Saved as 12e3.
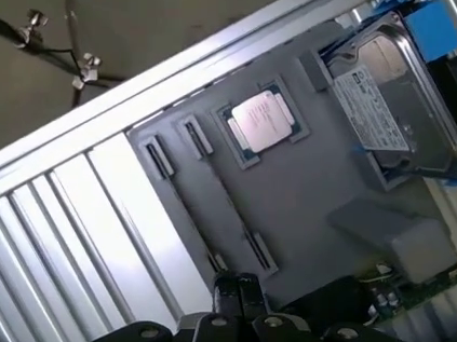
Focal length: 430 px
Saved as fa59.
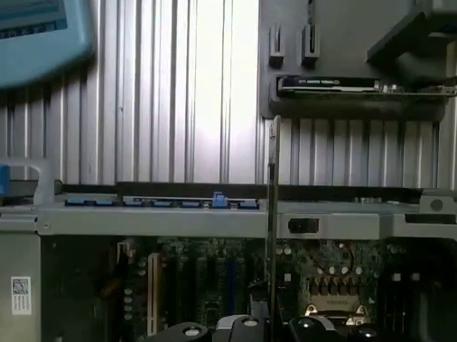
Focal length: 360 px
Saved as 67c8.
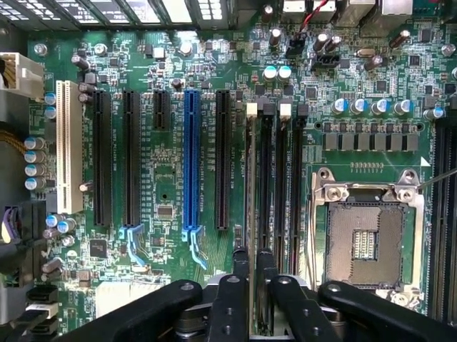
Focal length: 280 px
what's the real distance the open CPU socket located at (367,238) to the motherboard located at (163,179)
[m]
approx 0.142 m
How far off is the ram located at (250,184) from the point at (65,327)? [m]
They're about 0.167 m apart.
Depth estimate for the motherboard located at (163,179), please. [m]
Maybe 0.191 m.
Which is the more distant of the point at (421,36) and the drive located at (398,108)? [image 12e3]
It would be the drive located at (398,108).
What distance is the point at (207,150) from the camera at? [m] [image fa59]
I'd say 0.398 m.
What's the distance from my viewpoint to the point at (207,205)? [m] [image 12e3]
The point at (207,205) sits about 0.361 m away.
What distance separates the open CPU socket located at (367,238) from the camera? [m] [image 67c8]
Its depth is about 0.186 m.
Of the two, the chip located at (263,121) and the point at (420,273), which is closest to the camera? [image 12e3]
That's the point at (420,273).
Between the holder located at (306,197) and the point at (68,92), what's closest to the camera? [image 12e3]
Closer: the holder located at (306,197)
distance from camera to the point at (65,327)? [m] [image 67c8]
The point at (65,327) sits about 0.199 m away.
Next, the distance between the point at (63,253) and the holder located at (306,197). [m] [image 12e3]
About 0.216 m.
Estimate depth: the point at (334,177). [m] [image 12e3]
It's 0.369 m away.
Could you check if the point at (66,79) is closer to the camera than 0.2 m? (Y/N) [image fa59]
N
